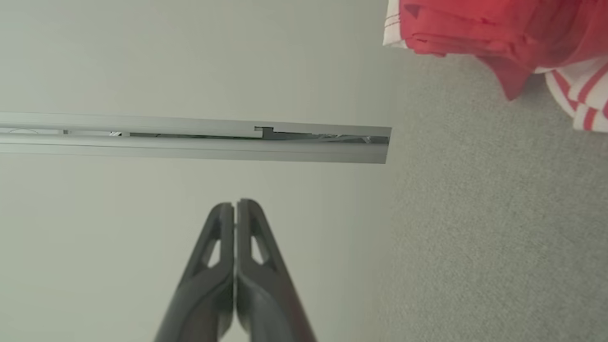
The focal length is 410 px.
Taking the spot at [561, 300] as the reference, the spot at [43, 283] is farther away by 450 mm.
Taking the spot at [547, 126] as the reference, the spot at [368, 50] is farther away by 355 mm.
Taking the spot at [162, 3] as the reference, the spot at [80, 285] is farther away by 168 mm.
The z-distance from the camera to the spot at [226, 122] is 589 mm.
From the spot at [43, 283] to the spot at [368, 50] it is 666 mm.
